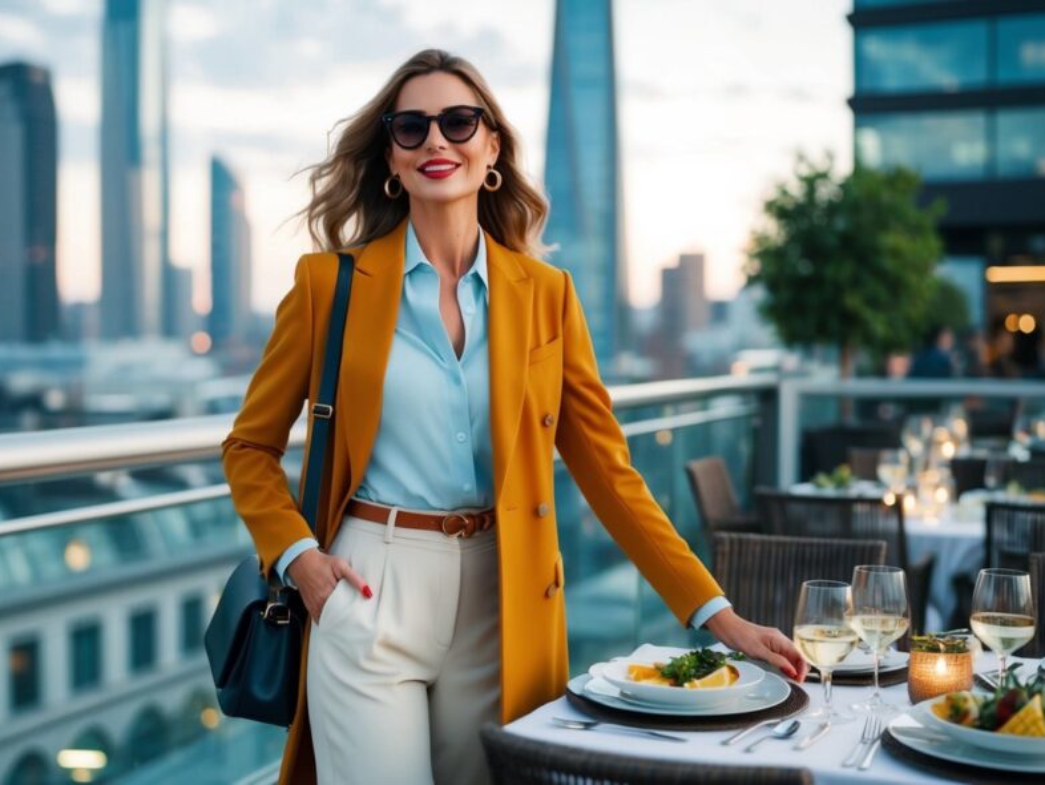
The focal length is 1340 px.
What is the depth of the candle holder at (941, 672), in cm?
206.2
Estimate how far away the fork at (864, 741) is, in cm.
186.8
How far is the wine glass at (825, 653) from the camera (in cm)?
195.6
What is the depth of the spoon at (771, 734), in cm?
187.6
